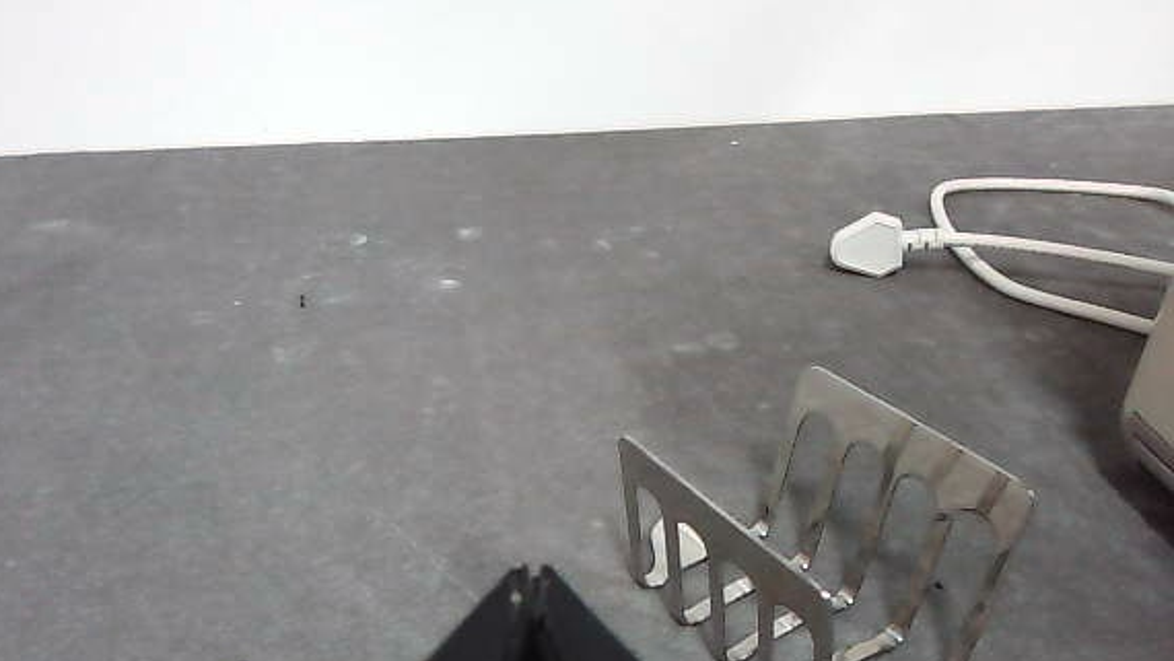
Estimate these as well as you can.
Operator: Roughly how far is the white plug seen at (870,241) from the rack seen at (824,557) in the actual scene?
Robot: 248 millimeters
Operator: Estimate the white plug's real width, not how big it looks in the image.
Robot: 38 millimeters
